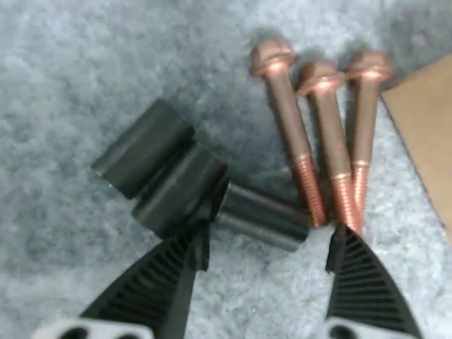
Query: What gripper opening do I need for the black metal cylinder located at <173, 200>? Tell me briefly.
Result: Close to 16mm.
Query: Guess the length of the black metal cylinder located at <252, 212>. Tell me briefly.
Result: 35mm end to end.
